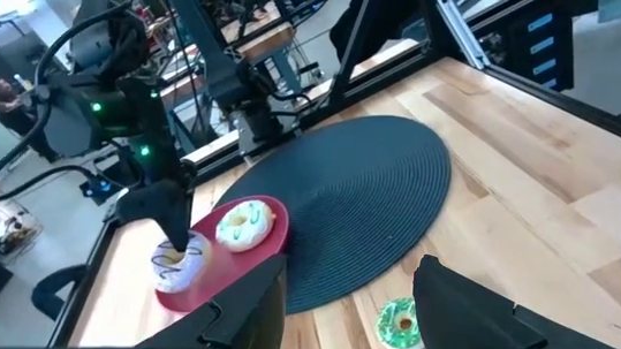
Input: With a barrier placed midway between the large mint-iced donut at x=245, y=224 and the tiny green donut at x=396, y=327, which side of it in the image, right or left, would the arm reach to grab the tiny green donut at x=396, y=327?
(A) left (B) right
Output: B
Input: If a vertical line is drawn on the image halfway between the tiny green donut at x=396, y=327 and the large mint-iced donut at x=245, y=224, is the tiny green donut at x=396, y=327 to its right or left?
(A) right (B) left
Output: A
